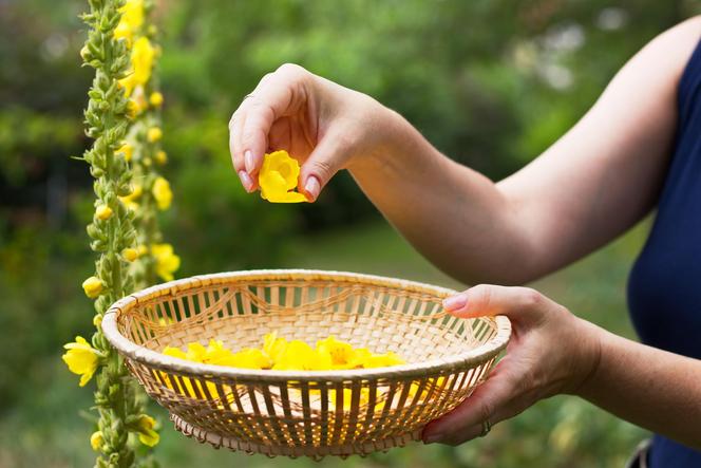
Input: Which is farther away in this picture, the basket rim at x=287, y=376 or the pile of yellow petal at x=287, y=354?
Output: pile of yellow petal
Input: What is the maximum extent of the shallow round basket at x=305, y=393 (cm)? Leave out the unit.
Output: 27
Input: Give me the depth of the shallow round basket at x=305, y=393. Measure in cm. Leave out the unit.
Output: 82
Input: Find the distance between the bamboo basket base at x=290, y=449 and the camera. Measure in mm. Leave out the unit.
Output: 862
